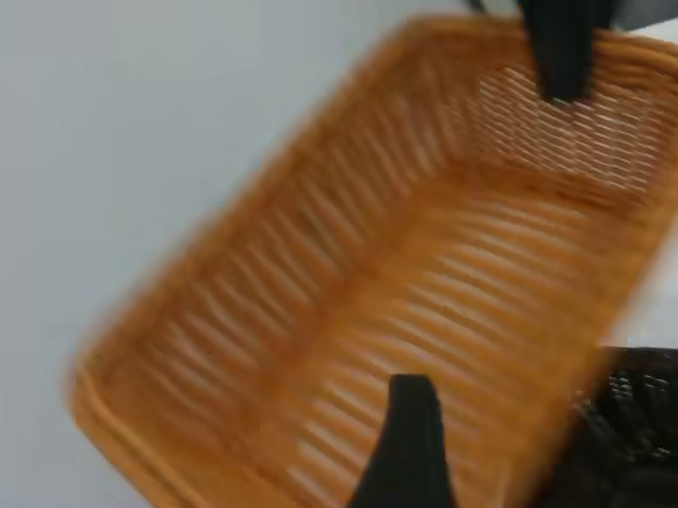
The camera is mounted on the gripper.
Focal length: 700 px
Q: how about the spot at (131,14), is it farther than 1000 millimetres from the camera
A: No
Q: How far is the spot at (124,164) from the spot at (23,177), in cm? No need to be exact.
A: My estimate is 10 centimetres.
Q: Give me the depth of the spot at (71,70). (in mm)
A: The depth is 611 millimetres.
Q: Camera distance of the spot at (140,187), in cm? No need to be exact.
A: About 66 centimetres.
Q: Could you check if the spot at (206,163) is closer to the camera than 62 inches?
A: Yes
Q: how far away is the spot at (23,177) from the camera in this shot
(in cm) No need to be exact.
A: Depth: 57 centimetres.
